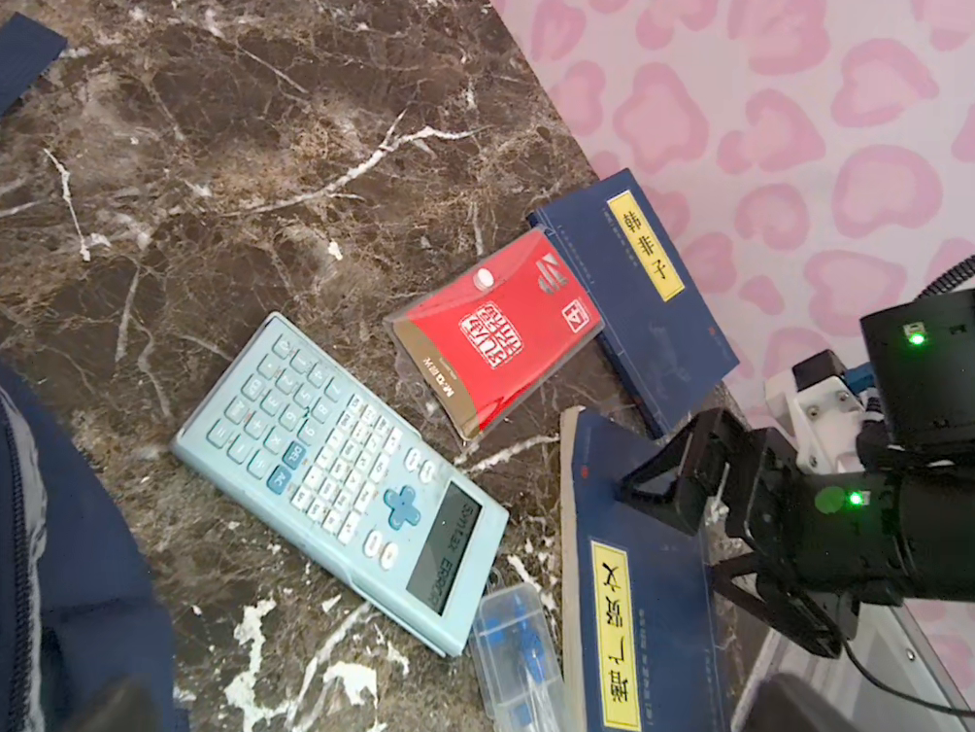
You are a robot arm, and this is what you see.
Q1. If this photo were rotated 180 degrees, would the light blue calculator end up to the left or right of the red packet located at 503,324?
1: left
2: right
A1. 2

Q2. Moving the book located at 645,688 only sideways to close the gap with the light blue calculator, does it go left or right?
1: left
2: right
A2. 1

Q3. To drag a selection box from the center of the light blue calculator to the center of the book in top-origin pixel coordinates, would the y displacement be positive or negative?
1: negative
2: positive
A3. 2

Q4. If the book were moved farther out on its current side of the gripper, which way would it go in the image, right or left?
1: left
2: right
A4. 2

